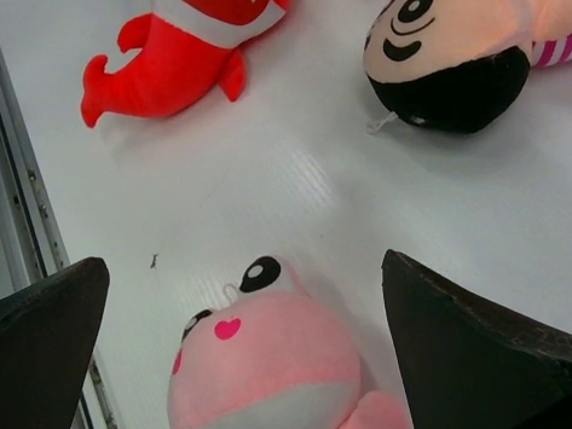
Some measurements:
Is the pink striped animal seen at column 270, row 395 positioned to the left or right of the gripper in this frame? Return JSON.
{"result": "right"}
